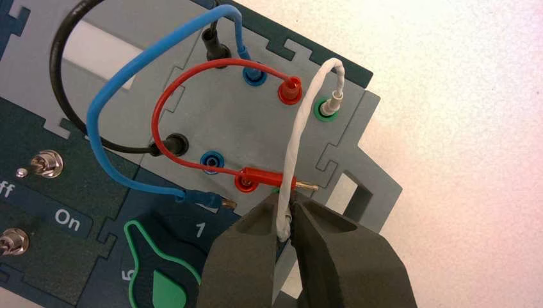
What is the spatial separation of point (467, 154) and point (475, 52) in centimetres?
9.0

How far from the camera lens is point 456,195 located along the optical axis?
0.25 m

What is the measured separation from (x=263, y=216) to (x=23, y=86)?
0.17 m

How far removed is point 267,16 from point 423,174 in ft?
0.66

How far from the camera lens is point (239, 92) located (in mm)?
158

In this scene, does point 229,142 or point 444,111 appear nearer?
point 229,142

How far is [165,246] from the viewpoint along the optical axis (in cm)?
15.0

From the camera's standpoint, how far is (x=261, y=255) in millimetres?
74

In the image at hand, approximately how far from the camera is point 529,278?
0.831ft

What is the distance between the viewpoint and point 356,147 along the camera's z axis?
0.16 meters

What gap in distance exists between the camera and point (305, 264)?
0.11m

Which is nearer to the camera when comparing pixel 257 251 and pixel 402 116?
pixel 257 251

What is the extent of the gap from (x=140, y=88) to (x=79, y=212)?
8.5 centimetres

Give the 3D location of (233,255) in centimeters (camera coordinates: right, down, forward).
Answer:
(-1.0, 2.8, 7.4)

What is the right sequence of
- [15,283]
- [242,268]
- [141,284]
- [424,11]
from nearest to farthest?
[242,268], [141,284], [15,283], [424,11]

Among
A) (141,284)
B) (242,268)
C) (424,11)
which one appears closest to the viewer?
(242,268)

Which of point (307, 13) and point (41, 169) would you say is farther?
point (307, 13)

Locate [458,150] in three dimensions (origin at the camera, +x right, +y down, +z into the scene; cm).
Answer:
(17.2, -0.2, 24.6)

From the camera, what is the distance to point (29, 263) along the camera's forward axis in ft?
0.55

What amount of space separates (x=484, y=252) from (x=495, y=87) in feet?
0.50

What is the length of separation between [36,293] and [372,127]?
0.903ft

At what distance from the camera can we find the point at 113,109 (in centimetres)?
16.0

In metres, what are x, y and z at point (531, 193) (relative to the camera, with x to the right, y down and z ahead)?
(0.239, 0.038, 0.247)
